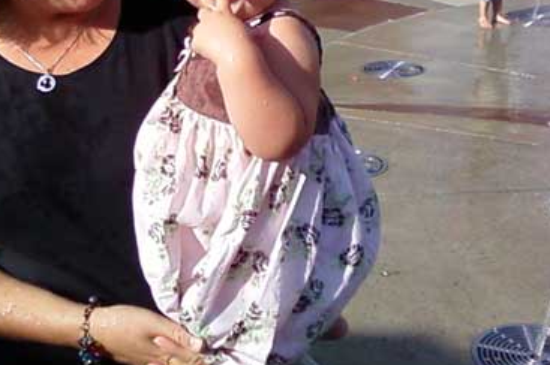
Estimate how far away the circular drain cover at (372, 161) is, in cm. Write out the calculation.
Edges: (358, 149), (373, 177)
Physical span ≈ 17.5 cm
Span in the image = √((373 - 358)² + (177 - 149)²) = 32 px
Focal length ≈ 990 px
Distance from the camera = focal length · physical span / span in the image = 990 · 17.5 / 32 = 541.4 cm
